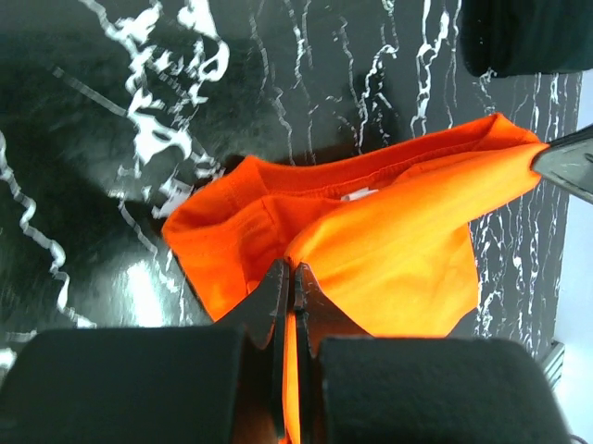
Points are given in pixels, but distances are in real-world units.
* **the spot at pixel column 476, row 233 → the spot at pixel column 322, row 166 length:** 260 mm.
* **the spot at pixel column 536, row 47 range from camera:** 349 mm.
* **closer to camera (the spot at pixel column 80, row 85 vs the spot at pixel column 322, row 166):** The spot at pixel column 80, row 85.
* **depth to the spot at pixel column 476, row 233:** 399 mm.
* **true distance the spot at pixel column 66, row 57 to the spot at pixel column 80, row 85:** 11 mm.
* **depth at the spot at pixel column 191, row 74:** 182 mm.
